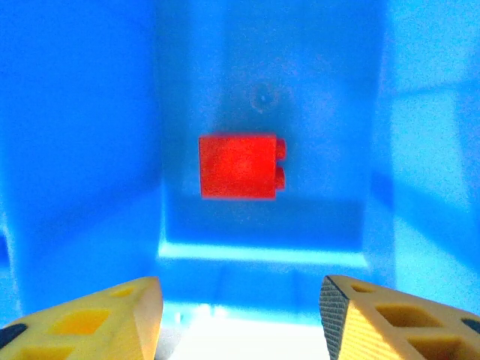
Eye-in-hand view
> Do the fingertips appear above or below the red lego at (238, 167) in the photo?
below
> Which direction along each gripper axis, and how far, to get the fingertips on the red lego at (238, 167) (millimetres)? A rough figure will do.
1 millimetre left, 14 millimetres up, 65 millimetres forward
